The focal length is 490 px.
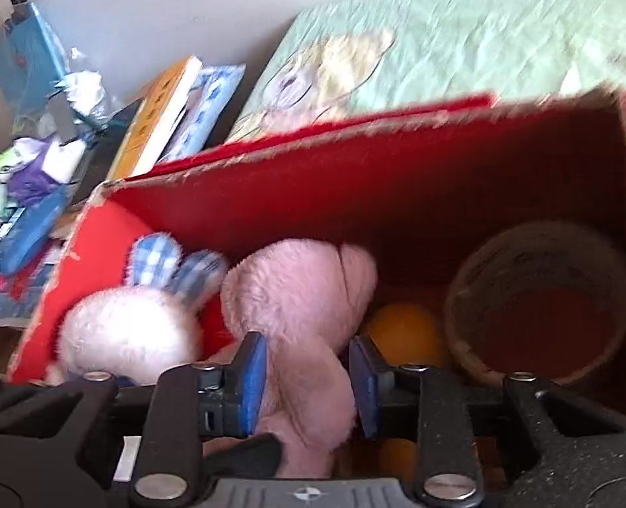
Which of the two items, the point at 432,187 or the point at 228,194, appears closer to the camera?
the point at 432,187

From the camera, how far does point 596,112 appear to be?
0.143 metres

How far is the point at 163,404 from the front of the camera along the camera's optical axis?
8.1 cm

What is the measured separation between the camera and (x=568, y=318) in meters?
0.222

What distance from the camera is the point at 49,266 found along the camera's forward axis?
59.3 centimetres

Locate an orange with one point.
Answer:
(404, 333)

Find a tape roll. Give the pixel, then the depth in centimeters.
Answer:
(533, 303), 23.7 centimeters

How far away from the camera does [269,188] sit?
0.241 meters

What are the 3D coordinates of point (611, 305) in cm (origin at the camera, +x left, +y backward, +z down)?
(-13.5, -19.3, 2.5)

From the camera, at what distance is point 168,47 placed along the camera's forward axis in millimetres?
733

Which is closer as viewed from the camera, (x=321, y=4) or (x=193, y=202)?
(x=193, y=202)

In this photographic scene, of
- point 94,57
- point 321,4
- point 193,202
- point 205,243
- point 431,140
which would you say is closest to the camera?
point 431,140

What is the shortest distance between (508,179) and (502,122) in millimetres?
30

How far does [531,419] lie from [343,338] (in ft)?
0.478

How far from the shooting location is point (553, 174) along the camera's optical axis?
177mm

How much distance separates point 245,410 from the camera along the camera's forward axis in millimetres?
100

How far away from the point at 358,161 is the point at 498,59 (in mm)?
244

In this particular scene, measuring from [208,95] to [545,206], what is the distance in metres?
0.513

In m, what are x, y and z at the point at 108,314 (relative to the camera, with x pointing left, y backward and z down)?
(0.102, -0.232, 0.031)
